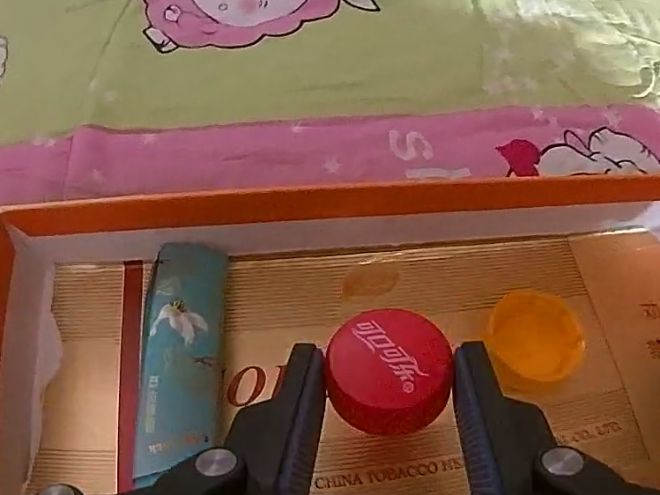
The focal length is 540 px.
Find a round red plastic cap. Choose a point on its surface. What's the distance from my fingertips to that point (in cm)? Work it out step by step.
Where the fingertips would meet: at (390, 360), depth ≈ 13.1 cm
Round red plastic cap: at (389, 373), depth ≈ 11.7 cm
Forward = object depth − fingertip depth = 11.7 − 13.1 = -1.4 cm
Right of the fingertips ≈ 0.0 cm
Down from the fingertips ≈ -0.1 cm
Total distance = √(forward² + right² + down²) = √((-1.4)² + 0.0² + (-0.1)²) = 1.4 cm
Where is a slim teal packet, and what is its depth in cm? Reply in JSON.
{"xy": [179, 362], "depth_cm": 13.0}
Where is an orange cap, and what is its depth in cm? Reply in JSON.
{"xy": [536, 336], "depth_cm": 15.5}
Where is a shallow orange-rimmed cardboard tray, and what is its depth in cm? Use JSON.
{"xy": [397, 192], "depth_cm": 15.3}
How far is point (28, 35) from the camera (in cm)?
21.4
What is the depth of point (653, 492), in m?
0.073
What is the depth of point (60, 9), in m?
0.227
